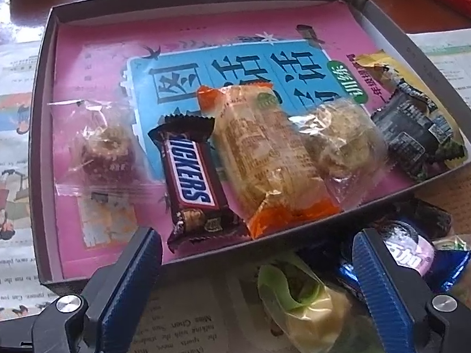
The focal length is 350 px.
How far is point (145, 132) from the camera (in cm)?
21.4
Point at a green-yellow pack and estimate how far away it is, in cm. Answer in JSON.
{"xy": [313, 315], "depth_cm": 14.2}
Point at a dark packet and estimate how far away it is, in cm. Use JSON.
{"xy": [415, 134], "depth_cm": 21.4}
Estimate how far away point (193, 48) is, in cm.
27.4
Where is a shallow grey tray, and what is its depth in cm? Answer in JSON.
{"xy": [53, 117], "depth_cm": 20.3}
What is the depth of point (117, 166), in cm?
16.8
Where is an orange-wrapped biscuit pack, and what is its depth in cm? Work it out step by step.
Position in the image: (268, 157)
Opposite edges: (226, 174), (301, 140)
Apparent size = √((301 - 226)² + (174 - 140)²) = 82 px
Actual size ≈ 4.6 cm
Distance from the camera = focal length × actual size / apparent size = 350 × 4.6 / 82 = 19.6 cm
